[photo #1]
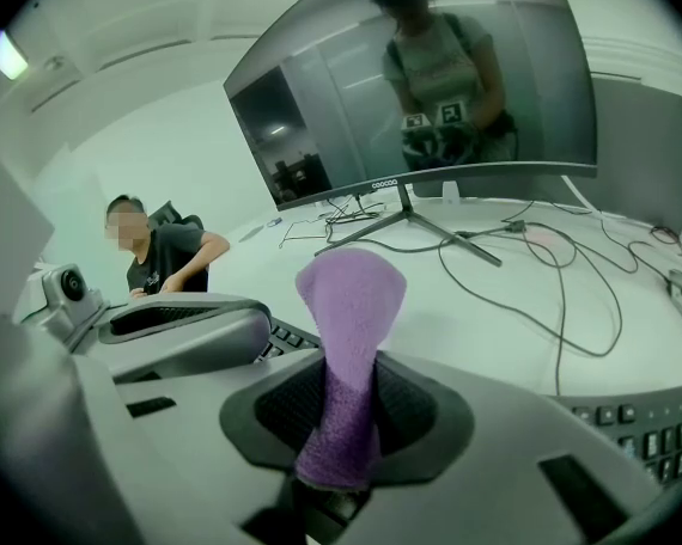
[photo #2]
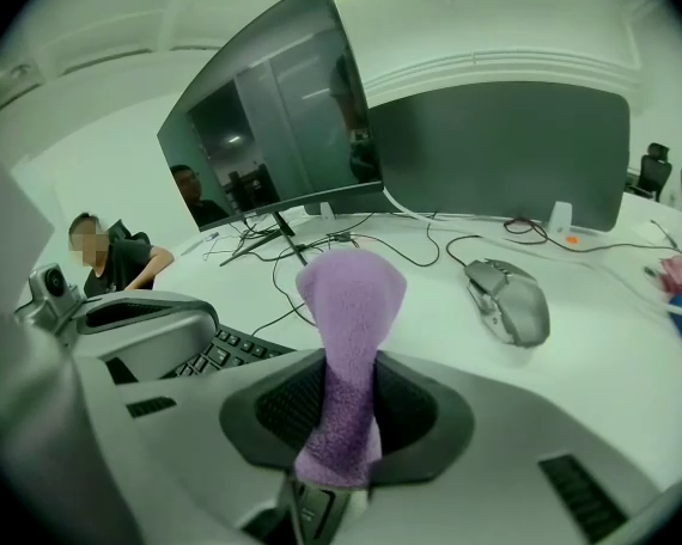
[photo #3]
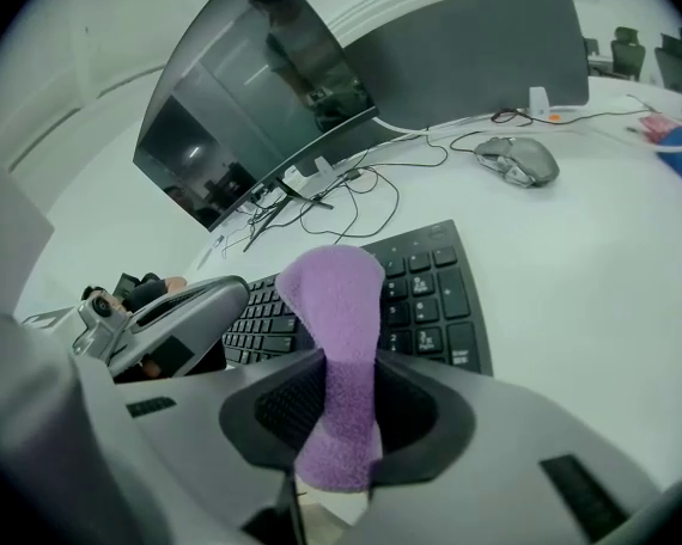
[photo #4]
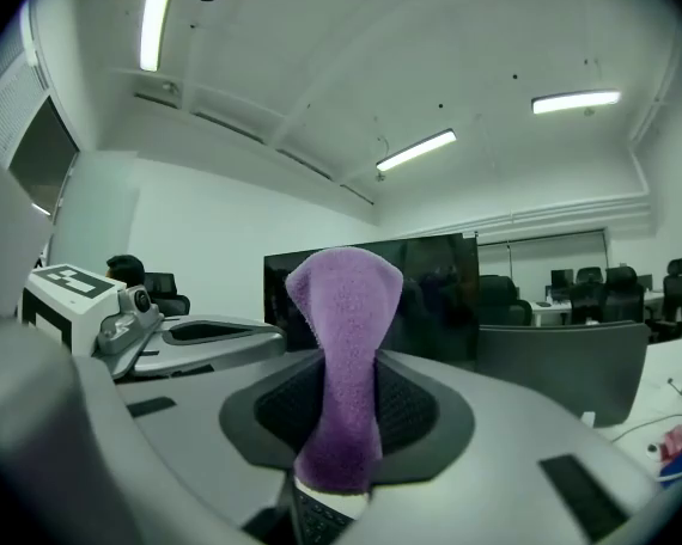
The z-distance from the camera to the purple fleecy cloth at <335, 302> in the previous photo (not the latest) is 104 mm.
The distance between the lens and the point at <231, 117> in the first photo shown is 1503 mm.
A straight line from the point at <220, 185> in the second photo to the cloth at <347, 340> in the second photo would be 471 mm long.
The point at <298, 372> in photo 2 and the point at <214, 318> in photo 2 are 60 mm apart.
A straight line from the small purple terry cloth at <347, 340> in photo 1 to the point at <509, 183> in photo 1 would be 440 mm long.
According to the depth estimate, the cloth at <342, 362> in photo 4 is 87 mm from the camera.
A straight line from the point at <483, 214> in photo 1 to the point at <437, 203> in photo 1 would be 135 mm long.
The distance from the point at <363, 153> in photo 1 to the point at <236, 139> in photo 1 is 2275 mm.
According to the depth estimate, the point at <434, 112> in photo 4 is 1759 mm from the camera.
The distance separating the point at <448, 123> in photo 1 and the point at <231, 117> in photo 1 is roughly 2518 mm.
